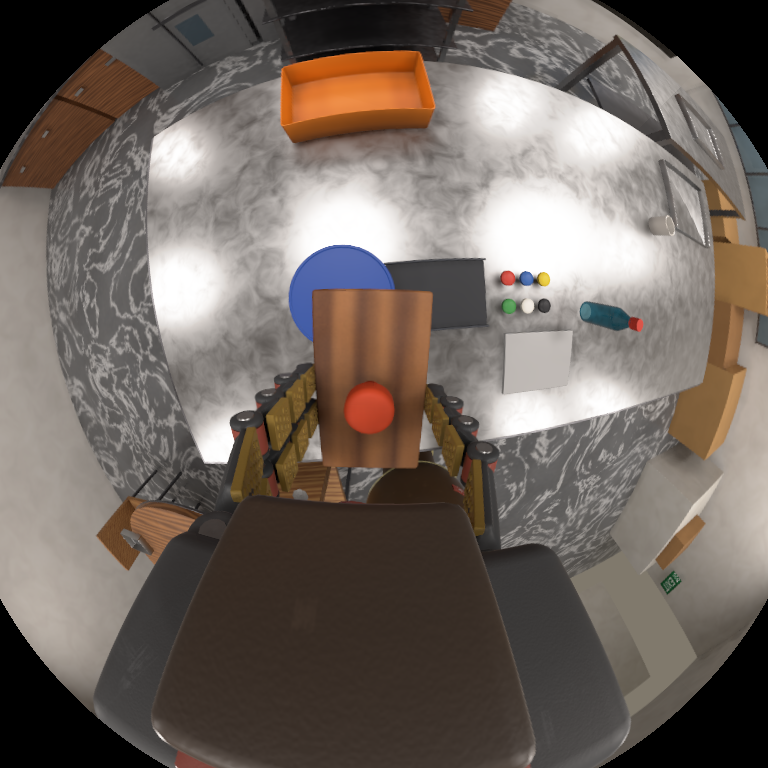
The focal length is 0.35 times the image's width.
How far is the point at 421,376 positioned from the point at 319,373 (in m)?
0.066

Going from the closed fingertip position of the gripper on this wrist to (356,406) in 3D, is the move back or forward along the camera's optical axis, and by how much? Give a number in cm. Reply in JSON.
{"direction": "back", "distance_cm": 2.8}

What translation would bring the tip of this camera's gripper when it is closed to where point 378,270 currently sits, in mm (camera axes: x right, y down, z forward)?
(-1, -222, 288)

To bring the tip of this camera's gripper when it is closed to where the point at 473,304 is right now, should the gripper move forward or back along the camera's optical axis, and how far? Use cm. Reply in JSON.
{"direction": "forward", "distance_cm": 38.5}

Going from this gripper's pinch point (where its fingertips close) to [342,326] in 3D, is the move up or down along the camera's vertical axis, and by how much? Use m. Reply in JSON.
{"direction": "up", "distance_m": 0.049}

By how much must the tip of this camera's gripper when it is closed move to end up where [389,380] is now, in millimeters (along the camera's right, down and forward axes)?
(13, -16, 3)

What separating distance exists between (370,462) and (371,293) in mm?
121

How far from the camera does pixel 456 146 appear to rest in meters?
0.425

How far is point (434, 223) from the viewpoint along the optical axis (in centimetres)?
50.0

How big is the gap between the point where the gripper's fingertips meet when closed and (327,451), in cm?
5.4

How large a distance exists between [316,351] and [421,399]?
7.6cm

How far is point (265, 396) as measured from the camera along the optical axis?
11.9 cm

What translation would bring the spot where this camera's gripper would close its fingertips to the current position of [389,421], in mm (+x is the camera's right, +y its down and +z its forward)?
(12, 7, -24)

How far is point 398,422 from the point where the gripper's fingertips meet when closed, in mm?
27

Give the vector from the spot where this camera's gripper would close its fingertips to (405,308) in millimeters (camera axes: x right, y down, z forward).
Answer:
(22, -59, -13)

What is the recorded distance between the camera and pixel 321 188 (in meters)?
0.463

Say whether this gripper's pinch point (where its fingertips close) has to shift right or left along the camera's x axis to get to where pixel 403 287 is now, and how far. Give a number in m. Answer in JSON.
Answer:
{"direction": "right", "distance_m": 0.051}

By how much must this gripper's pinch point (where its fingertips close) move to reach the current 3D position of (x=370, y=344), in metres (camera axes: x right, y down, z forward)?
(0.001, -0.038, -0.006)

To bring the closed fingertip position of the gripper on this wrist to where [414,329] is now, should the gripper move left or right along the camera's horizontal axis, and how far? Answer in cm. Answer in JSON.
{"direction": "right", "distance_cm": 2.8}

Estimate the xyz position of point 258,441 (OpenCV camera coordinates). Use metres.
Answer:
(-0.050, 0.023, 0.096)
